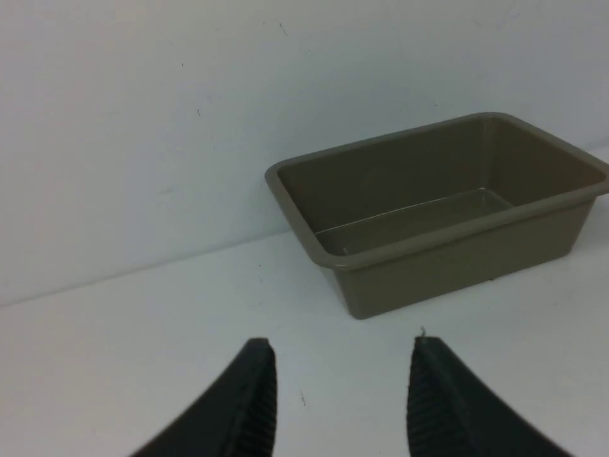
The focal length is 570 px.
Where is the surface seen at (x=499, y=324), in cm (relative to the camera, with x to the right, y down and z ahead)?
(17.3, 8.5, 50.1)

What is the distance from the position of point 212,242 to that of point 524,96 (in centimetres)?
42.4

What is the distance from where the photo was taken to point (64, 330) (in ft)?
1.872

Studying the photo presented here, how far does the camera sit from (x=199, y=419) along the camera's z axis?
8.4 cm

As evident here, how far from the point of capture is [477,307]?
524 millimetres

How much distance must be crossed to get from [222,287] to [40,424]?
205mm

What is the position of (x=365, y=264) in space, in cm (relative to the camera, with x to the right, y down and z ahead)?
(4.9, 2.9, 45.6)

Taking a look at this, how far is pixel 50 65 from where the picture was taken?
528 millimetres

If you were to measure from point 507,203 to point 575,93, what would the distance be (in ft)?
0.635

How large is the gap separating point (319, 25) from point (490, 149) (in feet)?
0.832

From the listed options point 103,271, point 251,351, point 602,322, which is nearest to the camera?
point 251,351

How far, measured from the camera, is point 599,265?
556mm

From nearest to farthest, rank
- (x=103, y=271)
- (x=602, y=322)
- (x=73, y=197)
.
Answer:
(x=602, y=322) → (x=73, y=197) → (x=103, y=271)

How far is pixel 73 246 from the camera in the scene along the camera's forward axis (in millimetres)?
614

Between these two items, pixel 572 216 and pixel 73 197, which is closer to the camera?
pixel 572 216

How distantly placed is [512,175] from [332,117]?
0.219 m

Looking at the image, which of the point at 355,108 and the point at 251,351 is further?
the point at 355,108

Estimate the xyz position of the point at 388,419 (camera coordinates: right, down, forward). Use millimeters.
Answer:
(63, 144, 427)

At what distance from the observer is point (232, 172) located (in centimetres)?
63.1

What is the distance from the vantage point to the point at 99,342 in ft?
1.794

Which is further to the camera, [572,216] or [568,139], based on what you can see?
[568,139]

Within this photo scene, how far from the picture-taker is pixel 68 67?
1.751ft

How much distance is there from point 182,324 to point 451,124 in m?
0.372
